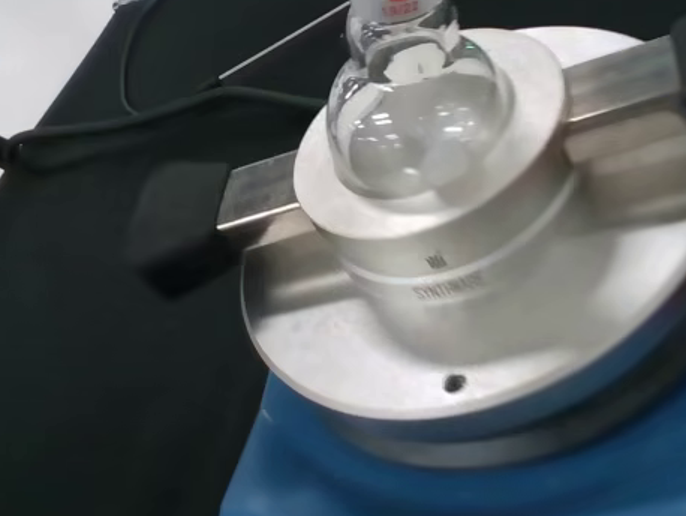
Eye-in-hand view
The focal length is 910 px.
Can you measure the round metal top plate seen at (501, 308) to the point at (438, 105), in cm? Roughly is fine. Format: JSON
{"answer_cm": 5}
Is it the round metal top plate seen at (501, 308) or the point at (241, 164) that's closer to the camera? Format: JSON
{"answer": "round metal top plate seen at (501, 308)"}
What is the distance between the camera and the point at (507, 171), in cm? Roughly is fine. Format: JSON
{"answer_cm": 22}
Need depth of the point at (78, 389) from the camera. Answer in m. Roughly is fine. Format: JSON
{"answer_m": 0.43}
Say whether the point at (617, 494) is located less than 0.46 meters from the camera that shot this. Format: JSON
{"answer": true}
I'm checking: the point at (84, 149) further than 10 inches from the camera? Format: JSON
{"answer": true}
